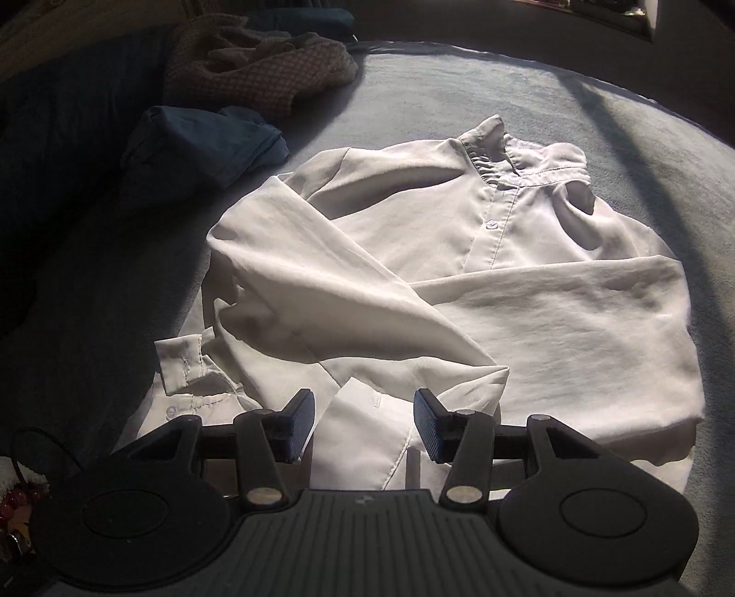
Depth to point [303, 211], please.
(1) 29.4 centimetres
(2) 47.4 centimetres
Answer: 1
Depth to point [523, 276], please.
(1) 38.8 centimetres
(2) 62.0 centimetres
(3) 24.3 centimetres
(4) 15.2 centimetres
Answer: 3
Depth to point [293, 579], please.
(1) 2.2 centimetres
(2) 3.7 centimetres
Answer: 2
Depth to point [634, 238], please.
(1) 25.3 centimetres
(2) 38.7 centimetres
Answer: 1
